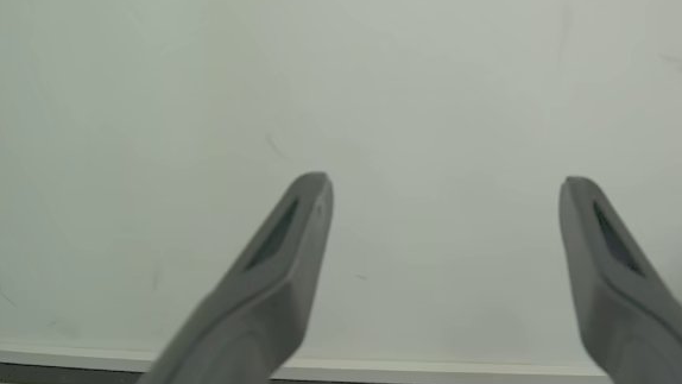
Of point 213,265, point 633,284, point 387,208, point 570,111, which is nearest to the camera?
point 633,284

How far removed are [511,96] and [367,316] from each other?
1.095 feet

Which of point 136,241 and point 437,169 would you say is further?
point 136,241

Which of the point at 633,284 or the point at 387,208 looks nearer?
the point at 633,284

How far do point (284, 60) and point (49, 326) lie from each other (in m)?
0.567

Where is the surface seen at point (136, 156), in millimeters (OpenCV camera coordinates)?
(-235, -43, 728)

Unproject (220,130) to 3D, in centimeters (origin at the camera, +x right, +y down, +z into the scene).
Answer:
(-13.2, -6.9, 67.4)

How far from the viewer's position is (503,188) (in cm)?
59.4

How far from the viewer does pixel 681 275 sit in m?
0.568

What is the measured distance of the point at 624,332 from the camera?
76mm

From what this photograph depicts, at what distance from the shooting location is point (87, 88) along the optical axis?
2.318 feet

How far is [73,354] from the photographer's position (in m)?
0.917

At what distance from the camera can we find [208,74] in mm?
648

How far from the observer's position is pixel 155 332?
85.5 centimetres

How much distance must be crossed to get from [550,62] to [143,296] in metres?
0.605

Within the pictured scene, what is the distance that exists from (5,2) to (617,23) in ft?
2.128

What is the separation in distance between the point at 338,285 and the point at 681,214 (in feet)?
1.307

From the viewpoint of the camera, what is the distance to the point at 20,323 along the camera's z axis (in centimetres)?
93.3

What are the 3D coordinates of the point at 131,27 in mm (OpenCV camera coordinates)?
(-220, -175, 654)

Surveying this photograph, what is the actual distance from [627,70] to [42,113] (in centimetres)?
65.7

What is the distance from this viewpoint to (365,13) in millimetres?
560

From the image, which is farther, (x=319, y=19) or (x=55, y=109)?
(x=55, y=109)

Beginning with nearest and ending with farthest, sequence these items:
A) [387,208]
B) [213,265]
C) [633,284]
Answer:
[633,284], [387,208], [213,265]
